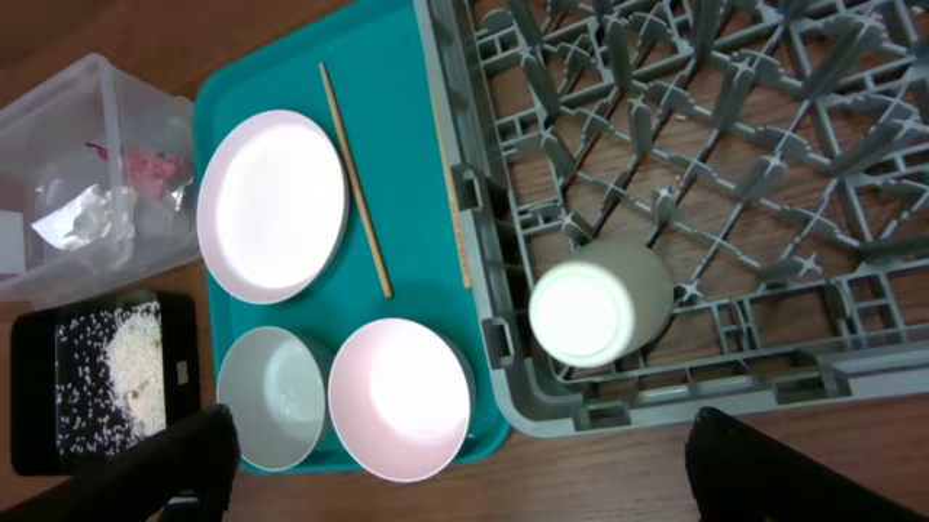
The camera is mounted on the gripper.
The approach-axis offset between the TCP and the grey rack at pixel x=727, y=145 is 25.3 cm.
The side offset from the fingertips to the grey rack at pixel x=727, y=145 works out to 18.1 cm to the right.
